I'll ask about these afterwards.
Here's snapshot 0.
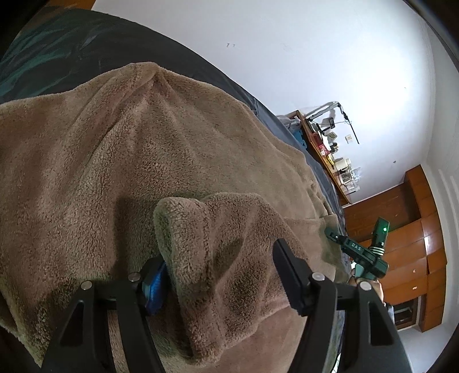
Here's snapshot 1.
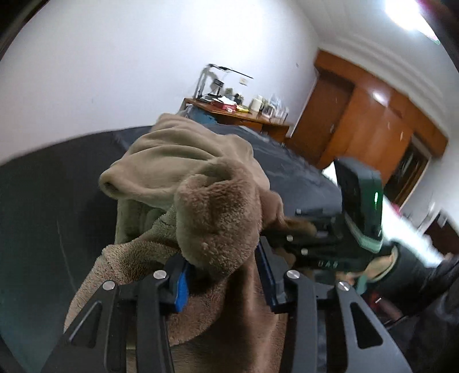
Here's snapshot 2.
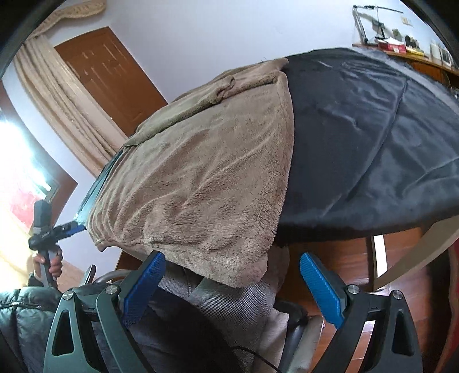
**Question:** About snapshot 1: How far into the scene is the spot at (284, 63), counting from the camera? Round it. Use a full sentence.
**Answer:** The depth of the spot at (284, 63) is 192 cm.

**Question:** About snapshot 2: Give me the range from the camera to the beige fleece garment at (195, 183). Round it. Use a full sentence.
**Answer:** From the lens, the beige fleece garment at (195, 183) is about 17 cm away.

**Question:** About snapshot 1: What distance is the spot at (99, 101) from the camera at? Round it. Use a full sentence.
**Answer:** The spot at (99, 101) sits 84 cm from the camera.

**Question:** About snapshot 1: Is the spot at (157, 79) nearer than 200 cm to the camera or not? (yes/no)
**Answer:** yes

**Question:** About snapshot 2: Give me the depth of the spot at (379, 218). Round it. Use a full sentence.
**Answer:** The range from the camera to the spot at (379, 218) is 8 cm.

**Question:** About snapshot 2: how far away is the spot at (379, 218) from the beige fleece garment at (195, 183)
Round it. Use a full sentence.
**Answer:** The estimated distance from the spot at (379, 218) to the beige fleece garment at (195, 183) is 15 cm.

